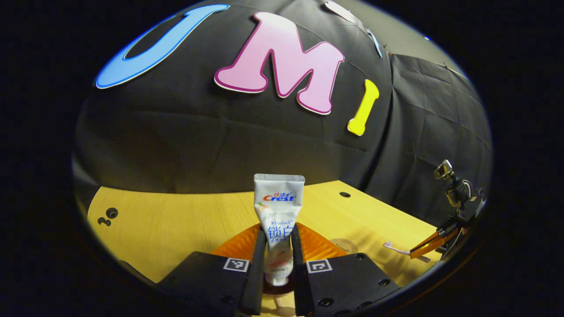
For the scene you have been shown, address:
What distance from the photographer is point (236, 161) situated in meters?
0.327

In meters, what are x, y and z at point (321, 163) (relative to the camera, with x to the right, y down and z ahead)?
(0.143, 0.005, 0.495)

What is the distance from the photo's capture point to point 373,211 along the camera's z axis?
40.2 cm

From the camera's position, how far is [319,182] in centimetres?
55.9

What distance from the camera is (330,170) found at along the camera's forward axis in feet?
1.805

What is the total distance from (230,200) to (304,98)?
355mm

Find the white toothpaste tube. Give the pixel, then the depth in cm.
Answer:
(277, 207), 11.9 cm

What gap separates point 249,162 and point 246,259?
0.290 metres

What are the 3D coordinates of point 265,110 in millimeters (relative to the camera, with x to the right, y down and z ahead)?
(-38, -131, 297)

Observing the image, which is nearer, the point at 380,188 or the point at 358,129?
the point at 358,129

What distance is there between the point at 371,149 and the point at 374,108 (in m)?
0.260

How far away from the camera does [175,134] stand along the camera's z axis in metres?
0.219

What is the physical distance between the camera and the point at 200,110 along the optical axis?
22.5cm

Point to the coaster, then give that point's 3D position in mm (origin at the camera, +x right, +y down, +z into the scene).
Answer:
(343,245), at (138, 211, 241)

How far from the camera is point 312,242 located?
95mm

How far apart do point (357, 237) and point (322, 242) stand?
0.895ft

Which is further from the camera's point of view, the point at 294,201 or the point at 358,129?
the point at 358,129

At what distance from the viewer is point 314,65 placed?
0.946ft

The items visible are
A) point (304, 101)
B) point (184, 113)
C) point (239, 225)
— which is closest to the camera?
point (184, 113)

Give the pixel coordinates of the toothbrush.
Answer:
(389,245)
